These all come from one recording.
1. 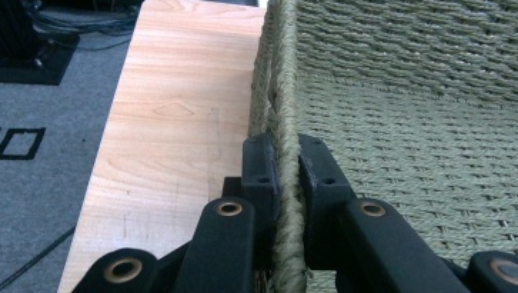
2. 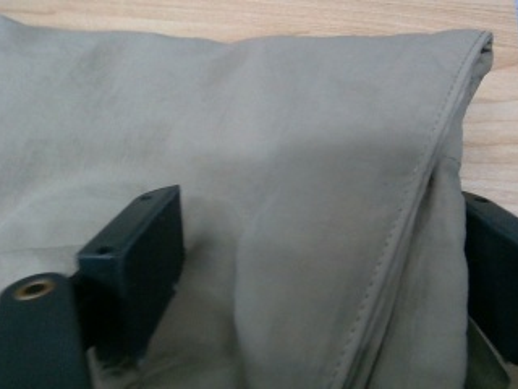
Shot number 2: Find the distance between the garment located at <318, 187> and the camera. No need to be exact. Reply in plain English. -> Roughly 80 mm from the viewpoint.
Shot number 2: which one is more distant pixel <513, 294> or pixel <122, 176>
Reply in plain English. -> Pixel <122, 176>, I'd say.
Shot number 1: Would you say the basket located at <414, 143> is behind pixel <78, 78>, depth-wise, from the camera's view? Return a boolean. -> false
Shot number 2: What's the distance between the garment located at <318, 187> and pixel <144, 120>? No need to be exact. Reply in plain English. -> Best guess: 59 mm.
